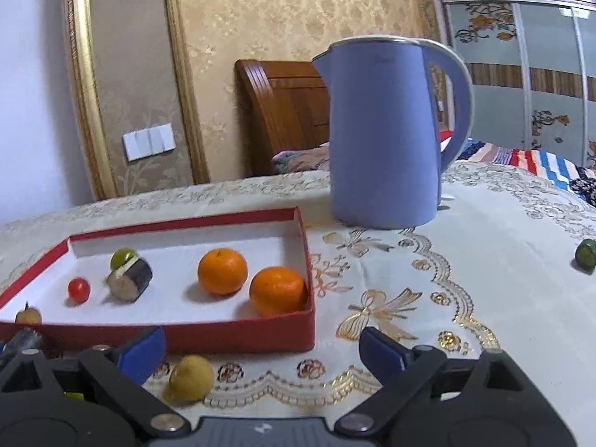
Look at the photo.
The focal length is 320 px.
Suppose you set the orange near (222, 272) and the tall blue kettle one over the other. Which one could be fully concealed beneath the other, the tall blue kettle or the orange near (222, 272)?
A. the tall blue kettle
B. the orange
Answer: B
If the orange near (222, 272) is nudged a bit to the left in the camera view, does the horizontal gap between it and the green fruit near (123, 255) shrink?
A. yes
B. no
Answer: A
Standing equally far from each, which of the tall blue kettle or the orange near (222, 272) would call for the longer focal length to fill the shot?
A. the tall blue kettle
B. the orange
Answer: B
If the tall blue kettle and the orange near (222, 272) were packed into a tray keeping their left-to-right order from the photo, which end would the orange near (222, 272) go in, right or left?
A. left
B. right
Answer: A
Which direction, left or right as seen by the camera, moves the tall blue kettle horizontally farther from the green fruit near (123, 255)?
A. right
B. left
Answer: A
